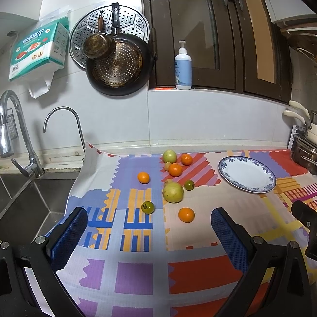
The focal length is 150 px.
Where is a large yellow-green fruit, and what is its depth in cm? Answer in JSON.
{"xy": [172, 192], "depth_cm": 33.3}
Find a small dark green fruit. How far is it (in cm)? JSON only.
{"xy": [147, 207], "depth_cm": 31.7}
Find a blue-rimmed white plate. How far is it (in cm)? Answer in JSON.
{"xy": [247, 174], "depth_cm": 42.2}
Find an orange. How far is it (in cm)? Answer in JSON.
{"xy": [186, 215], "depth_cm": 28.9}
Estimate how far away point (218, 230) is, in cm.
9.1
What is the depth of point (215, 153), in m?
0.543
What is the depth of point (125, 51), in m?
0.349
